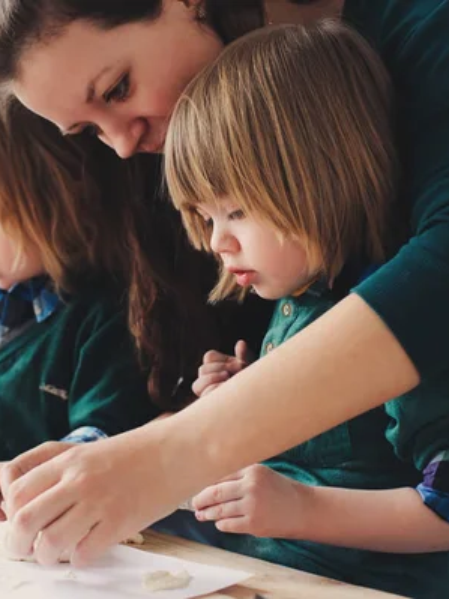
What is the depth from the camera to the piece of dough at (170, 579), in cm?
92.2
